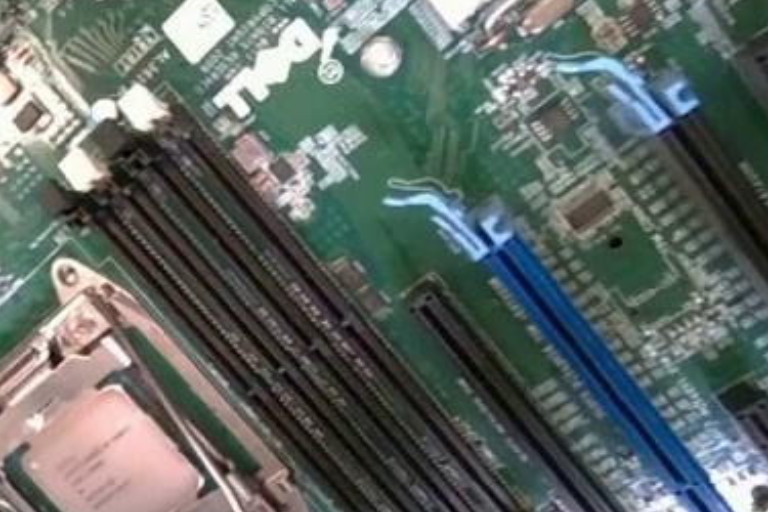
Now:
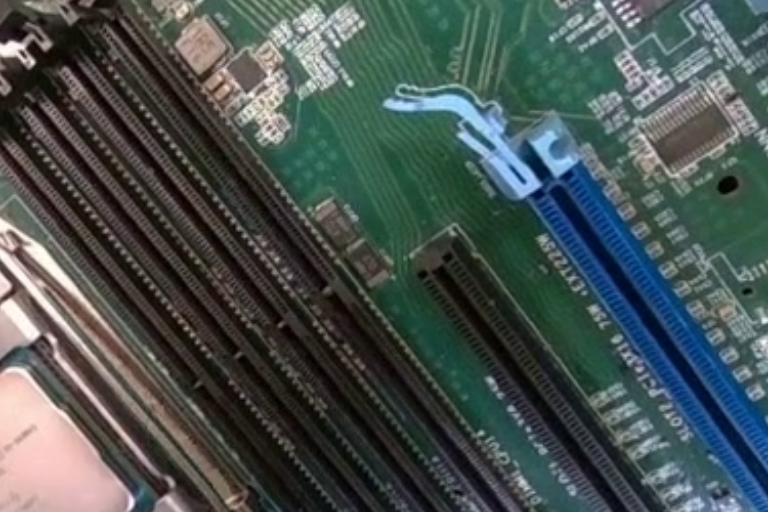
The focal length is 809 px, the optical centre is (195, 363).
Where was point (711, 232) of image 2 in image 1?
[608, 274]
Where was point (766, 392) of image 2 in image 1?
[652, 381]
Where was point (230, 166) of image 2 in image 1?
[272, 236]
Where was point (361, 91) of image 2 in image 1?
[364, 182]
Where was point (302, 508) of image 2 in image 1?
[329, 480]
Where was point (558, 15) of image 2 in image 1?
[496, 132]
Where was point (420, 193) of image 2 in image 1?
[407, 252]
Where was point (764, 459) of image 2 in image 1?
[651, 429]
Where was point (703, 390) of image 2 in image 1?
[607, 383]
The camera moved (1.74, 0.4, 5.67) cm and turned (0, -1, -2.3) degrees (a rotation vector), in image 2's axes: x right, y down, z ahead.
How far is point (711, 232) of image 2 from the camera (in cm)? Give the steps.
Match in image 1: (608, 274)
Lens distortion: small
Corrected for the turn = (608, 274) rotated by (0, 1, 2.3) degrees = (629, 290)
Disparity in x = 629 - 711 = -82 px
Pixels from centre = 629 - 195 = 434 px
Depth = (focal length * move right - pixels from centre * move ahead) / disparity = (809 * 1.74 - 434 * 5.67) / (-82) = (1407.66 - 2460.78) / (-82) = -1053.12 / (-82) = 12.8 cm
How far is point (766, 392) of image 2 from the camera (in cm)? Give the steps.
Match in image 1: (652, 381)
Lens distortion: too large to triangulate
Depth by eye: about 13.3 cm
